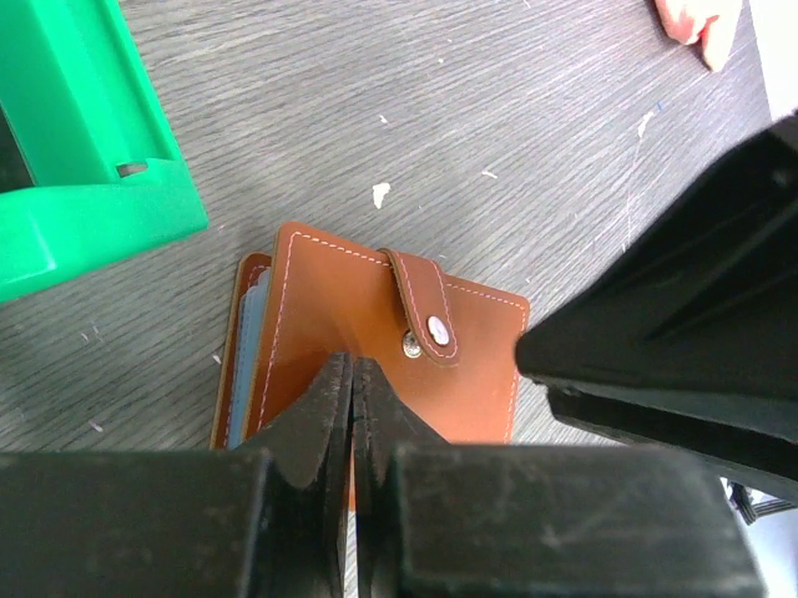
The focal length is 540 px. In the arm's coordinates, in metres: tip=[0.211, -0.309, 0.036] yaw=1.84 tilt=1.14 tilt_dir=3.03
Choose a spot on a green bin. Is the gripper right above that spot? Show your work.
Green bin: at (67, 213)
Spot straight below the gripper: (302, 367)
Error right in the image ≈ -0.082 m
Error up in the image ≈ 0.016 m
Image right, in the arm's axes = (cos(yaw), sin(yaw)) = (cos(1.84), sin(1.84)) = (-0.266, 0.964)
Image up, in the arm's axes = (-sin(yaw), cos(yaw)) = (-0.964, -0.266)
Move = error right × image right + error up × image up = -0.082 × (-0.266, 0.964) + 0.016 × (-0.964, -0.266) = (0.006, -0.083) m
New position = tip + move = (0.211, -0.309) + (0.006, -0.083) = (0.217, -0.392) m
Length of the move = √(0.006² + (-0.083)²) = 0.083 m
Lined up (within 0.02 m)? 0.083 ≥ 0.02, so no
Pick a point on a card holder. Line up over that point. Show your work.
Card holder: at (355, 312)
Spot straight below the gripper: (302, 367)
Error right in the image ≈ 0.002 m
Error up in the image ≈ 0.015 m
Image right, in the arm's axes = (cos(yaw), sin(yaw)) = (cos(1.84), sin(1.84)) = (-0.266, 0.964)
Image up, in the arm's axes = (-sin(yaw), cos(yaw)) = (-0.964, -0.266)
Move = error right × image right + error up × image up = 0.002 × (-0.266, 0.964) + 0.015 × (-0.964, -0.266) = (-0.015, -0.002) m
New position = tip + move = (0.211, -0.309) + (-0.015, -0.002) = (0.196, -0.311) m
Length of the move = √((-0.015)² + (-0.002)²) = 0.015 m
Lined up already (within 0.02 m)? 0.015 < 0.02, so yes
